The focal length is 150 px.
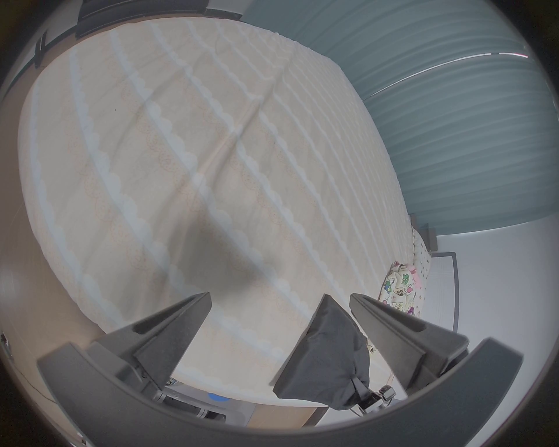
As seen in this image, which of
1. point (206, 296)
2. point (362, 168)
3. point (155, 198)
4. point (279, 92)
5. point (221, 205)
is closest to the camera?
point (206, 296)

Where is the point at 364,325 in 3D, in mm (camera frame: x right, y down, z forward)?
(51, 61, 71)

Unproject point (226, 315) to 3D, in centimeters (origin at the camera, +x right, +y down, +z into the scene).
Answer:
(-5.6, 9.9, 14.3)

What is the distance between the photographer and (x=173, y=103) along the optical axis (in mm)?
128

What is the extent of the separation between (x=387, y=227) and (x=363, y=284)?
331mm

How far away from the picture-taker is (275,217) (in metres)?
0.200

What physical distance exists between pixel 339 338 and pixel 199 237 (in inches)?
11.56

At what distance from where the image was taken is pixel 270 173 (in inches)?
8.07

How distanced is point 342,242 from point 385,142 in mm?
1436

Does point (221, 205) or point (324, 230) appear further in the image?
point (324, 230)

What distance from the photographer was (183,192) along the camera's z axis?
0.134m

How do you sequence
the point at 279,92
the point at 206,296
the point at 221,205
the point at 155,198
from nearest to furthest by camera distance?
1. the point at 206,296
2. the point at 155,198
3. the point at 221,205
4. the point at 279,92

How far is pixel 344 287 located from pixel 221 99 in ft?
1.305

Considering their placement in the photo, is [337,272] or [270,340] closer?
[270,340]

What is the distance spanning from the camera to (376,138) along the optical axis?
72.5 centimetres

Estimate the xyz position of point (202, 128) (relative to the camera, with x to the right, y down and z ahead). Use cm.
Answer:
(-9.1, -11.4, 15.1)

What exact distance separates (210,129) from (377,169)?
26.96 inches

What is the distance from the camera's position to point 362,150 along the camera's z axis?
0.478 m

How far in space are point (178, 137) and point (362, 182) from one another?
1.522ft

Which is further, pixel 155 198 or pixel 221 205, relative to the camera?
pixel 221 205

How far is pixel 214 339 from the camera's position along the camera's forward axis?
0.129 m

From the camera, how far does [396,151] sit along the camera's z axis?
1106mm

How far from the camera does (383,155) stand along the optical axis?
76.8 cm
